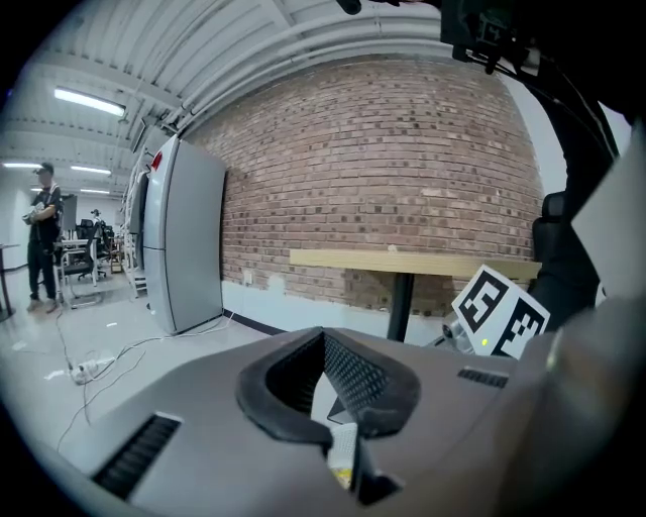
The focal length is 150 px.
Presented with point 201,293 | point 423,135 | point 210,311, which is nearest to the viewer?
point 423,135

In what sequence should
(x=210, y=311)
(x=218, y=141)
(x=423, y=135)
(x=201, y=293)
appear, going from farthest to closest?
(x=218, y=141) → (x=210, y=311) → (x=201, y=293) → (x=423, y=135)

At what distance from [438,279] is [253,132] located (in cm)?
192.2

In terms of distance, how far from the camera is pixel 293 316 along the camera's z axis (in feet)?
3.636

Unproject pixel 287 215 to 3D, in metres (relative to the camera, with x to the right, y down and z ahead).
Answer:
(-0.253, -0.293, 1.078)

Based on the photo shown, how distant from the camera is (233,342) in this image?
3.172 feet

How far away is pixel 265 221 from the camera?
3.756 ft

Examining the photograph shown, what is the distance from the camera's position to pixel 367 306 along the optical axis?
0.933 m

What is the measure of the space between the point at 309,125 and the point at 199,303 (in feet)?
5.650

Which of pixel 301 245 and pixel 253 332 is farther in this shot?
pixel 253 332

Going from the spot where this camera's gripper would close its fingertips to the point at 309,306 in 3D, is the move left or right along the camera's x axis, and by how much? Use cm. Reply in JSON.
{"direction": "left", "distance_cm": 9.8}

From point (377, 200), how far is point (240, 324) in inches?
58.64

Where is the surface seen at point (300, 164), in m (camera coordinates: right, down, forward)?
(-0.158, -0.674, 1.018)

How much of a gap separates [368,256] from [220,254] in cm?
153.4

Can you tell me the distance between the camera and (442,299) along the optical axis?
772mm

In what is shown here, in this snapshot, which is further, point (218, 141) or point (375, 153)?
point (218, 141)

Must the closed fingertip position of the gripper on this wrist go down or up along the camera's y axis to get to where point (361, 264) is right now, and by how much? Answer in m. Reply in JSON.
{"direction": "up", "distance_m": 0.036}

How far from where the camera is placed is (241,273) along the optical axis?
4.165ft

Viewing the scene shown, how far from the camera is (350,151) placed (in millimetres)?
895

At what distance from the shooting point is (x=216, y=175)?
113.0 cm

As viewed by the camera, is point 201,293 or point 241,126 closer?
point 201,293

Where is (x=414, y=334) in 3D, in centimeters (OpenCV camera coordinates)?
(59.8, 51.2, 83.5)

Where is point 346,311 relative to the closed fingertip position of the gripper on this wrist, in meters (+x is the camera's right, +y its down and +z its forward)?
(0.159, 0.322, 0.872)

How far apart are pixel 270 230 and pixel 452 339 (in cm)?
118.3

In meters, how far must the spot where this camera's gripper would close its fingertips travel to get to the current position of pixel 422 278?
0.919

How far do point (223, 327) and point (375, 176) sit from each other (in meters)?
1.659

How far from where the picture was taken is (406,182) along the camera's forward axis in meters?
0.801
